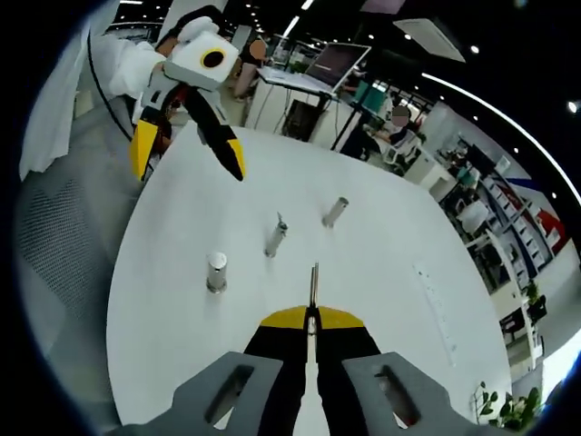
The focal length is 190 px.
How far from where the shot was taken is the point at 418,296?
0.339 m

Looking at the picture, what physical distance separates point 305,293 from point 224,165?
19.6cm

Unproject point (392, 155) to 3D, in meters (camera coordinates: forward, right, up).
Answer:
(2.284, 1.217, 0.896)

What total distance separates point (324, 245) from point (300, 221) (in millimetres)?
62

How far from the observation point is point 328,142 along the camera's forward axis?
6.898 feet

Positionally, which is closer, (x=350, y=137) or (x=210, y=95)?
(x=210, y=95)

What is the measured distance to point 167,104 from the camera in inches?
5.26

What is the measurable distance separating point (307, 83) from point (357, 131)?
70.71 inches

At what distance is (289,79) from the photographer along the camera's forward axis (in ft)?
1.849

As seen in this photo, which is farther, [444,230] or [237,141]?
[444,230]

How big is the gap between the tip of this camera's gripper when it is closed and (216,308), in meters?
0.131

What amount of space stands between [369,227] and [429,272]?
219 mm

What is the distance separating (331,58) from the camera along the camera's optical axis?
1.925 ft

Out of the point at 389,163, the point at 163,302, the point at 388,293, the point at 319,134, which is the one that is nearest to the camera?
the point at 163,302

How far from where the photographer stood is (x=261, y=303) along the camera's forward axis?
222 millimetres

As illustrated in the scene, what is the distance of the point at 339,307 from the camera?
0.260 m

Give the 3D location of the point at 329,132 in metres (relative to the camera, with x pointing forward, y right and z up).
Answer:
(2.031, 0.319, 1.037)

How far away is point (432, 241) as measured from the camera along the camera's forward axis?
539 mm

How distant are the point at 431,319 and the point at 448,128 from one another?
609.7cm

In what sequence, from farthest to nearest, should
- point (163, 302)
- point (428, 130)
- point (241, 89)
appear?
point (428, 130) > point (241, 89) > point (163, 302)

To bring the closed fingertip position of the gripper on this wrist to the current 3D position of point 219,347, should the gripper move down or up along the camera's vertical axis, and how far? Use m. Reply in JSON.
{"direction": "down", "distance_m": 0.075}

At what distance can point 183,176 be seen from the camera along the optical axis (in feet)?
0.989

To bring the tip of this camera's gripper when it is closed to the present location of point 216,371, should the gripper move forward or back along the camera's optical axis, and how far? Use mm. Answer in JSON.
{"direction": "back", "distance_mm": 80}

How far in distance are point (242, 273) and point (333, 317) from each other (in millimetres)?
175

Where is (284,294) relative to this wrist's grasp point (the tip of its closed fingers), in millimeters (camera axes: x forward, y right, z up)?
(117, -27, -34)

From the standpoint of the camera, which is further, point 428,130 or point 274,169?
point 428,130

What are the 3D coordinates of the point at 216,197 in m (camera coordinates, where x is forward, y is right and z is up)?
(0.303, -0.146, 0.042)
